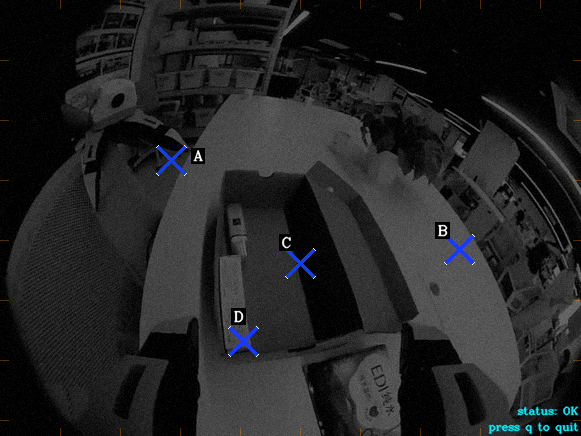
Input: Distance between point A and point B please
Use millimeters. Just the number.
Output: 2434
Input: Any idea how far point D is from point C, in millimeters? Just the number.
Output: 179
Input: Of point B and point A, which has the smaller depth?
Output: point B
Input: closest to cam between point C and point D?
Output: point D
